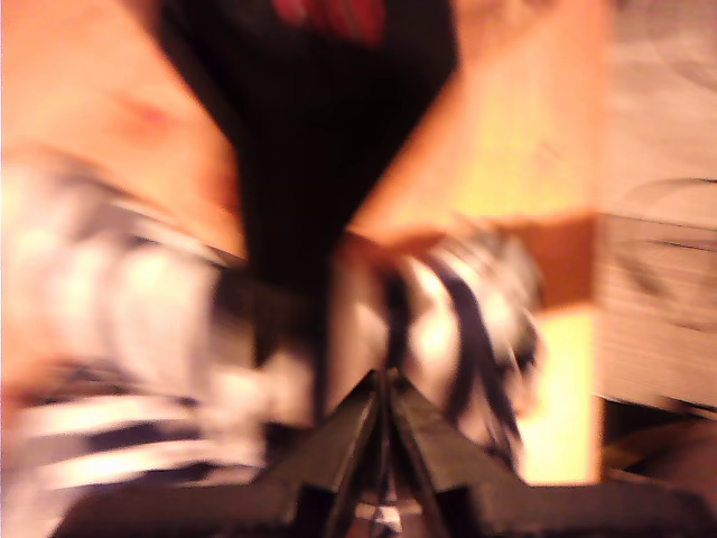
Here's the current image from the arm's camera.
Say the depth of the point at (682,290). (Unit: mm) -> 1184 millimetres
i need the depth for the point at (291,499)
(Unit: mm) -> 56 millimetres
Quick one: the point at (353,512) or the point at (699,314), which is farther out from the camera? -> The point at (699,314)
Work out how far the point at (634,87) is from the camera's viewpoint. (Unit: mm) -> 1255 millimetres
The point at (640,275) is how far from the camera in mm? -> 1213 millimetres
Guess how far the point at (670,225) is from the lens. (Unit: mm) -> 1249 millimetres
